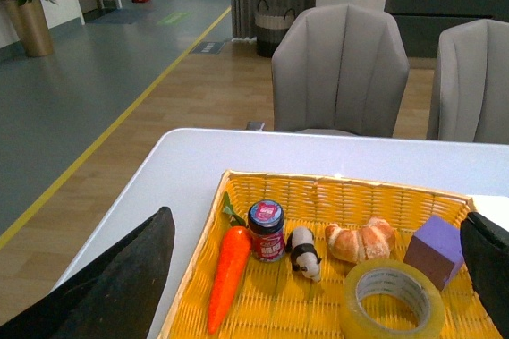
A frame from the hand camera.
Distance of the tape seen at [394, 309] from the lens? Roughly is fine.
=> Approximately 0.44 meters.
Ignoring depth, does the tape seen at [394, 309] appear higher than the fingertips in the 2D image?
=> No.
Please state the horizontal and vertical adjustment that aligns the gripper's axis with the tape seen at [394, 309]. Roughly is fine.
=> 0.13 meters right / 0.32 meters down.
